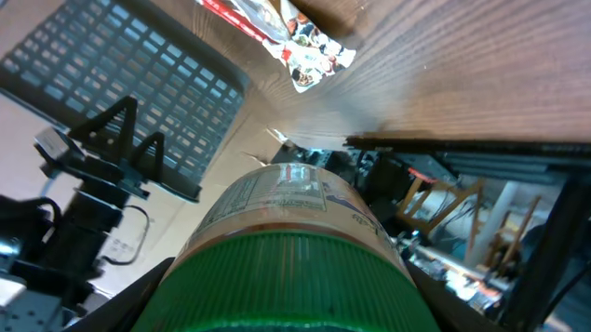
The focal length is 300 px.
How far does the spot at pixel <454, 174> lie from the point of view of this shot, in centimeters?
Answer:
42.6 centimeters
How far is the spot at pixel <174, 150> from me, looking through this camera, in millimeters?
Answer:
573 millimeters
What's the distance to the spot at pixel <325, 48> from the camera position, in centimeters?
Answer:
30.3 centimeters
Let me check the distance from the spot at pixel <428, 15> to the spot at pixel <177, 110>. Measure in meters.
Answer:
0.471 meters
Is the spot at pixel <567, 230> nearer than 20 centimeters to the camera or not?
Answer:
No
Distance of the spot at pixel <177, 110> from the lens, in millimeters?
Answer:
569 millimeters
